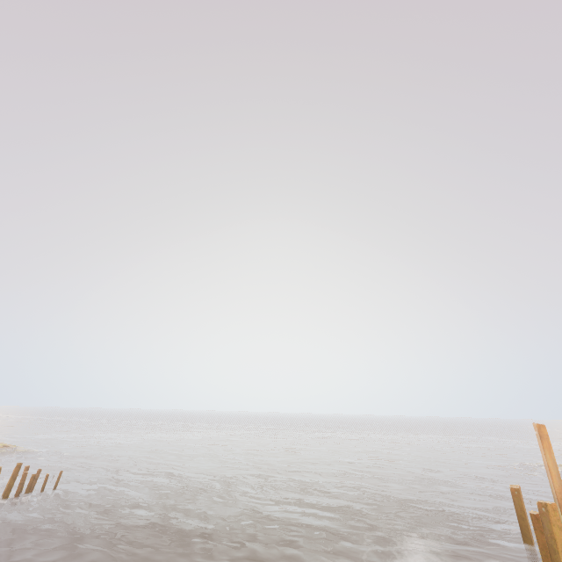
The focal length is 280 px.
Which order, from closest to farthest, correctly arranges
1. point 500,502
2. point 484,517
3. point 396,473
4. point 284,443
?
1. point 484,517
2. point 500,502
3. point 396,473
4. point 284,443

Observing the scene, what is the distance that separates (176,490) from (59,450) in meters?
33.5

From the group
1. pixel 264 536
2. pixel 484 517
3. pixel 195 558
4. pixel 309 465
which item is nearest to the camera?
pixel 195 558

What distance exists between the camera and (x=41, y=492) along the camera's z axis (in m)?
18.8

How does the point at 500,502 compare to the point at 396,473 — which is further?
the point at 396,473

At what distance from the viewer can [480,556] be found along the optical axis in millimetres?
13852

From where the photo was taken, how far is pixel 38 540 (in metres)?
14.3

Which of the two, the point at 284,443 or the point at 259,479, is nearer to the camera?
the point at 259,479

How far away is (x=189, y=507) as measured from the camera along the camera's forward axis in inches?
777

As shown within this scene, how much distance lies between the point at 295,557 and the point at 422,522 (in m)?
9.98

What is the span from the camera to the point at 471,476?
105 ft

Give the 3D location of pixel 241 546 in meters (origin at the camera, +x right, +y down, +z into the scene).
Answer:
(-2.02, 13.43, 14.21)

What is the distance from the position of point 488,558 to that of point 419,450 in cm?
4703

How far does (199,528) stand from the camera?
16.3 m

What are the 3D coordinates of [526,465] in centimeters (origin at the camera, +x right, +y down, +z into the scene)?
(3240, 2440, 3709)

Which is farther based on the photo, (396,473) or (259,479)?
(396,473)

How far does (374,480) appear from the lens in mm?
28844

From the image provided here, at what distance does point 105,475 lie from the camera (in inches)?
1110

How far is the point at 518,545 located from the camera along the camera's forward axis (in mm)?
15094

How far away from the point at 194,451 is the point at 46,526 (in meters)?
32.2

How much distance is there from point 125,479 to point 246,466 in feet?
44.3

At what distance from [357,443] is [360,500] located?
4857cm

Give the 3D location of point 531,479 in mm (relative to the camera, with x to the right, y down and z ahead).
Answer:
(27755, 22020, 31109)
